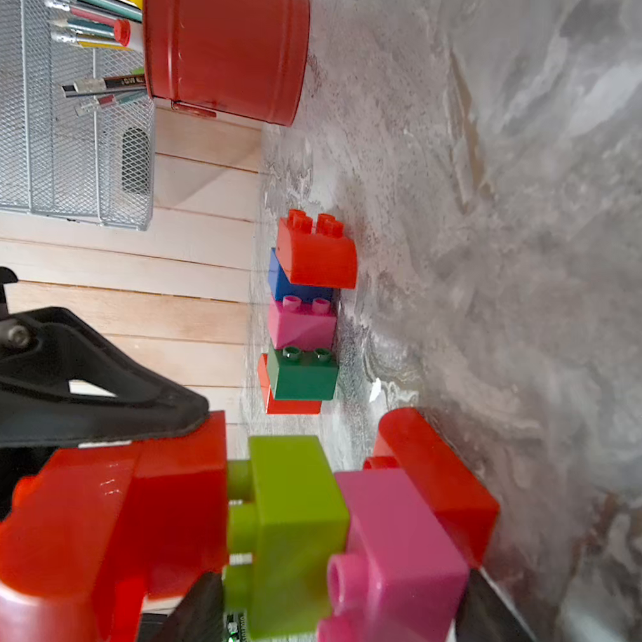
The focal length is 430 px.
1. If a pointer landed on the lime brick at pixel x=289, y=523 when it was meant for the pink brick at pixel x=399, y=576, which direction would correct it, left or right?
Right
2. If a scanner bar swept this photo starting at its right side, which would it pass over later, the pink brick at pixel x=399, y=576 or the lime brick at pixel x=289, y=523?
The lime brick
